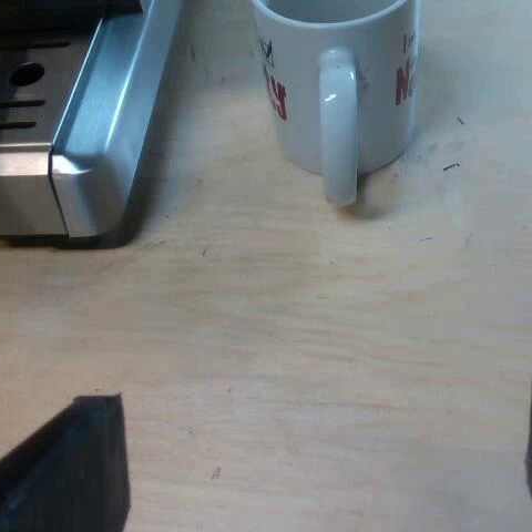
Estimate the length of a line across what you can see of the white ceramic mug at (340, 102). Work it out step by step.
Real size ~ 7.5 cm
Edges: (270, 102), (415, 102)
Size in pixels = 415 - 270 = 145 px
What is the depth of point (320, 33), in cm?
29.6
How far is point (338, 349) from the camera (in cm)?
31.0
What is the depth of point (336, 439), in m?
0.285
